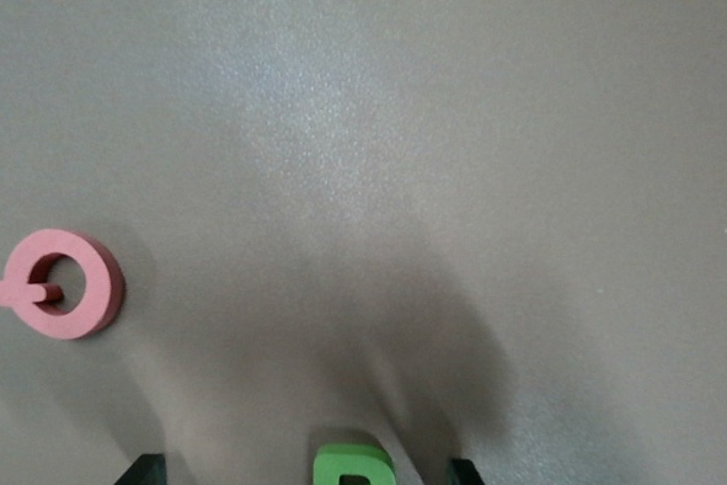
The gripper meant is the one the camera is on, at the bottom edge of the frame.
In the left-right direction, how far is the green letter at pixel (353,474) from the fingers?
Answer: Right by 0.015 m
